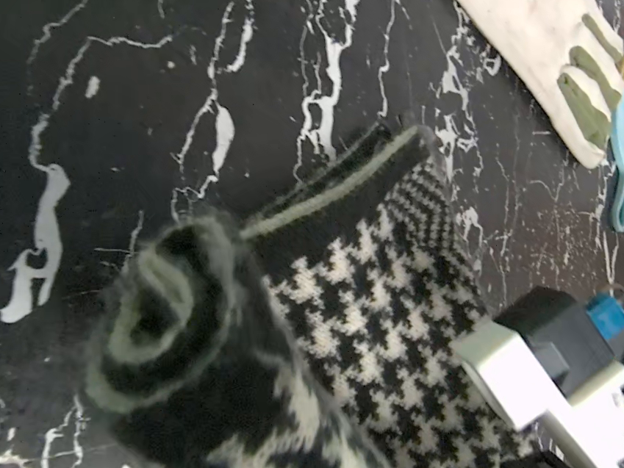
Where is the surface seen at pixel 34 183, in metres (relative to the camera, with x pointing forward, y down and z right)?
(0.169, -0.016, -0.094)

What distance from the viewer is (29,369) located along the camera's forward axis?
0.537 feet

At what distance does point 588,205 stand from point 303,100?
30.9 cm

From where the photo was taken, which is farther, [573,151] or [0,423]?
[573,151]

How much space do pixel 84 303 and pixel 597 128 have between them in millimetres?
418

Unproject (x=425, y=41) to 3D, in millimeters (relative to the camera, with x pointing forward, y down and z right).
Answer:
(303, -108, 69)

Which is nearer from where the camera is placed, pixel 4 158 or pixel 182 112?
pixel 4 158

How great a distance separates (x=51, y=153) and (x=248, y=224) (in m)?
0.08

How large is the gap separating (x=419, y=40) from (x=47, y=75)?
0.21 meters

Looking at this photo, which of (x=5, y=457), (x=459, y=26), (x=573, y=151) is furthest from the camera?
(x=573, y=151)

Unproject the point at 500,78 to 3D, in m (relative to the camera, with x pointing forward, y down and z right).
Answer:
(0.353, -0.102, 0.134)

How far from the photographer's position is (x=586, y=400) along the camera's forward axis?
17.2 centimetres

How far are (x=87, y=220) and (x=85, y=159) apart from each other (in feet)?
0.07

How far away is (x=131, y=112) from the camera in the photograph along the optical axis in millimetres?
191

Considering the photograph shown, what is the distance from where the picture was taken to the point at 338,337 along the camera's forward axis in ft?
0.78

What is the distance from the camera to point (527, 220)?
36.5 centimetres

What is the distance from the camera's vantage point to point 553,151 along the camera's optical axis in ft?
1.30

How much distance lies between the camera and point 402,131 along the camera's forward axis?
0.925ft

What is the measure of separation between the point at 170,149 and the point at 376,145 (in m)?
0.11

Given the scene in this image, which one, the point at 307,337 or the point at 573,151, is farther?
the point at 573,151

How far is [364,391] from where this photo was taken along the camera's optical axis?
0.24 meters

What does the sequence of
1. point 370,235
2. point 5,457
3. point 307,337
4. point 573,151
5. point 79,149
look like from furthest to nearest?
point 573,151 → point 370,235 → point 307,337 → point 79,149 → point 5,457

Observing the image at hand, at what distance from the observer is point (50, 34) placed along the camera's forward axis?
0.578 feet
